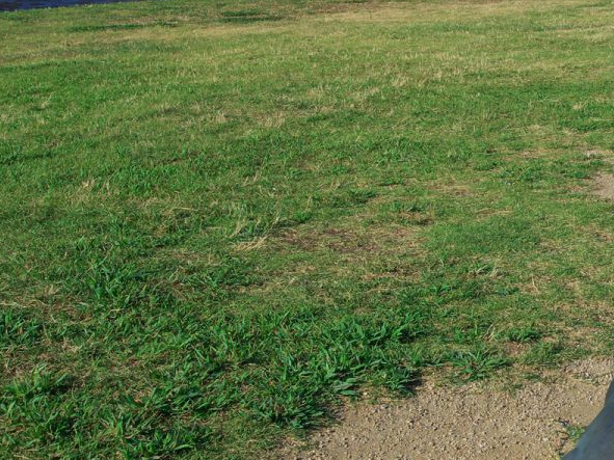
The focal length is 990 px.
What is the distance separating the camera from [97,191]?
263 inches

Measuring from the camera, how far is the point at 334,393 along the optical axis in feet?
12.7

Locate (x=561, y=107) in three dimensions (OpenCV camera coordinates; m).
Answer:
(2.36, -1.14, 8.95)

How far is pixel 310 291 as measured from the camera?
4.83 m

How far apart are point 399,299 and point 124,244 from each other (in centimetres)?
172

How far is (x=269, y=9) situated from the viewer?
2020 centimetres

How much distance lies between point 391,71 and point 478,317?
7.31m

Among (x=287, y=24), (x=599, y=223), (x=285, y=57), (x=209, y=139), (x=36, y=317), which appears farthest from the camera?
(x=287, y=24)

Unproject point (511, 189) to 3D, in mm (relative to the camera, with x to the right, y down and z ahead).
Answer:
(1338, -264, 6361)

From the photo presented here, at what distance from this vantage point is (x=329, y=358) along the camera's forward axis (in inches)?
161

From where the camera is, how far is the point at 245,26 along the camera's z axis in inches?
683

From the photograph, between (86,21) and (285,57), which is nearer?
(285,57)

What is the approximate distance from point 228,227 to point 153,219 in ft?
1.66

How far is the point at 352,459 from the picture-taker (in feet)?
11.3

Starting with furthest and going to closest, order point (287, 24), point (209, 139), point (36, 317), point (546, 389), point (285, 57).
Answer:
point (287, 24), point (285, 57), point (209, 139), point (36, 317), point (546, 389)

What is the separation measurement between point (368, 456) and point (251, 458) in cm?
40

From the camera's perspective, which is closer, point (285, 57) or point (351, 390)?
point (351, 390)

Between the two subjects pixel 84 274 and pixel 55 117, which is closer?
pixel 84 274

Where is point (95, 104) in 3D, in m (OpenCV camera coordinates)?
(-2.06, -1.24, 9.98)

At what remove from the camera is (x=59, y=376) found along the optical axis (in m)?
4.08

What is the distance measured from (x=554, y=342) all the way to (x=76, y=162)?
447 centimetres

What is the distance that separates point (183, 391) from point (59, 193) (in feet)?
10.2

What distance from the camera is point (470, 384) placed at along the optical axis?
3.85 meters
